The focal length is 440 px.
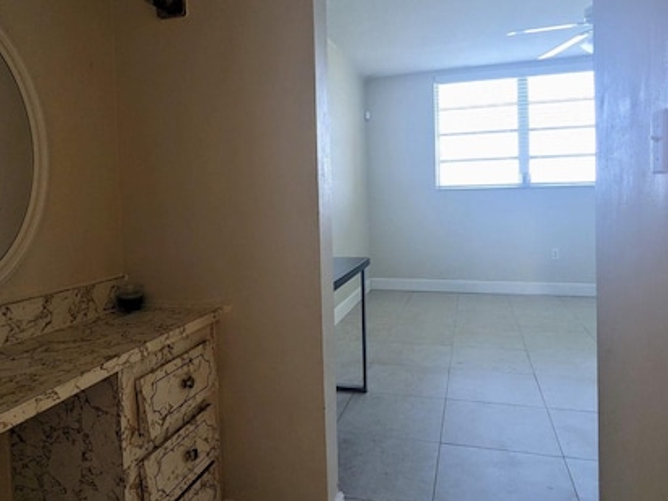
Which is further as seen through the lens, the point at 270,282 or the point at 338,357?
the point at 338,357

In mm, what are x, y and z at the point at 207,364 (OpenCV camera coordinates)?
(-414, 360, 1451)

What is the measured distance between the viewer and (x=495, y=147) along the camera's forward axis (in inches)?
199

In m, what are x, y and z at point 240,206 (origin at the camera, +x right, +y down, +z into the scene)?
(-0.31, -0.15, 1.43)

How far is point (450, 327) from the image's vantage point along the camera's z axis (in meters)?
3.96

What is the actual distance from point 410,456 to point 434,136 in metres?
3.92

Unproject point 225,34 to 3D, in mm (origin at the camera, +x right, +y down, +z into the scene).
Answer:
(-360, -716, 1367)

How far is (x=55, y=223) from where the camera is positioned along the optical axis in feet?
4.30

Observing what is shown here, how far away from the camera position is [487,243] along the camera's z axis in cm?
521

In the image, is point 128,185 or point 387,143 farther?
point 387,143

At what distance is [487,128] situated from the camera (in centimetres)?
505

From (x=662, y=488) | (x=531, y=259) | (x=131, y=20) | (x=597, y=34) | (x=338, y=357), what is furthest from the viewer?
(x=531, y=259)

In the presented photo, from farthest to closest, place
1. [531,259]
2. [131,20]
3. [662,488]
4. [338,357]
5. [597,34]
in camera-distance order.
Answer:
[531,259] → [338,357] → [131,20] → [597,34] → [662,488]

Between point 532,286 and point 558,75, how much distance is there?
7.65ft

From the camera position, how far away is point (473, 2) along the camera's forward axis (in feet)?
10.1

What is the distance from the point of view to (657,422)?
37.5 inches

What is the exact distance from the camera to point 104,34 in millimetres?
1436

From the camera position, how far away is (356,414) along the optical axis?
8.03ft

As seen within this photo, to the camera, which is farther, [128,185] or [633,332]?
[128,185]

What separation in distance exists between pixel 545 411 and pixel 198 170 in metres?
2.15

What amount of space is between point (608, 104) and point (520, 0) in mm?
2505

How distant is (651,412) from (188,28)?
1.63m

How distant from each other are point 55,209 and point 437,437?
1.90 metres
